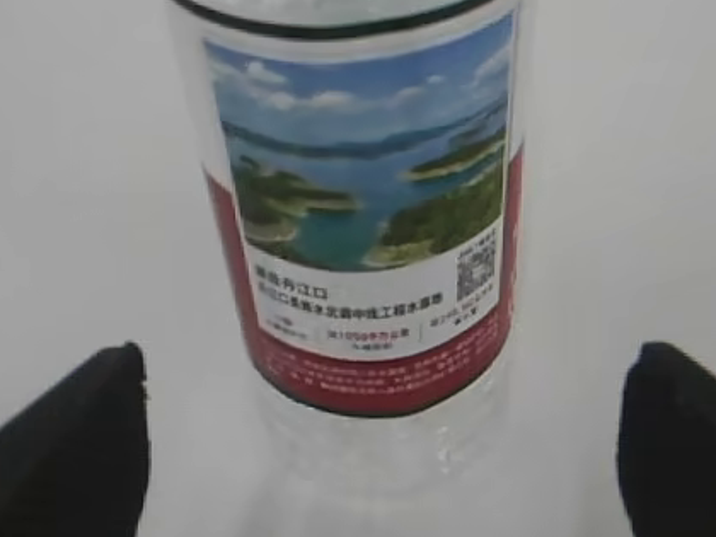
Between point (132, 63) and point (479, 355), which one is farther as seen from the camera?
point (132, 63)

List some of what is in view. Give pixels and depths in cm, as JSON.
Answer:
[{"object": "bottle", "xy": [352, 128], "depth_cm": 11.2}]

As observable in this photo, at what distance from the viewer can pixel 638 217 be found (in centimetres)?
24.2

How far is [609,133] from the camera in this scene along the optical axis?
0.272 metres

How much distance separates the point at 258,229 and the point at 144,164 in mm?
156

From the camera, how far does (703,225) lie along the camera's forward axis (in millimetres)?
237

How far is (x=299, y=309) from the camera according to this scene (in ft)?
0.467

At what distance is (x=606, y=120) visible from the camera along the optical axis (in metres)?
0.278

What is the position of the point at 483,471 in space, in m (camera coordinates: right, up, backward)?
(0.027, -0.044, -0.185)

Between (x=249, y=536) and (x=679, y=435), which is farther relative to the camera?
(x=249, y=536)

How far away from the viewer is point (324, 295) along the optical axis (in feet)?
0.448

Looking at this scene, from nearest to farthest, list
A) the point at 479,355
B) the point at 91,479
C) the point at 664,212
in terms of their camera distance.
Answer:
the point at 91,479 → the point at 479,355 → the point at 664,212

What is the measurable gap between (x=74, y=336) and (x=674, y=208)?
172mm

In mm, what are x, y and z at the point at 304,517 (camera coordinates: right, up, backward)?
(-11, -52, -183)

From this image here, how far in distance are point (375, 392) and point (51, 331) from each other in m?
0.112

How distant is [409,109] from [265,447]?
0.109m

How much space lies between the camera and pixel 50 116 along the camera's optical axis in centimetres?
30.1

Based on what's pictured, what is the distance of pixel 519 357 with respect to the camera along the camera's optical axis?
0.208 m
